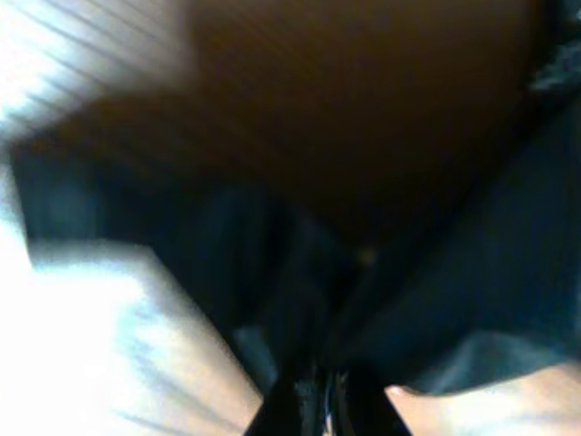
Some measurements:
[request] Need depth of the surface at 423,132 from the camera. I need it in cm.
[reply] about 20.1 centimetres
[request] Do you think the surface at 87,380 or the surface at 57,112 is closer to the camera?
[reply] the surface at 57,112
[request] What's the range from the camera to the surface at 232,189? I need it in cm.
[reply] about 19.3 centimetres
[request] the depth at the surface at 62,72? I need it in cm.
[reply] about 16.1 centimetres
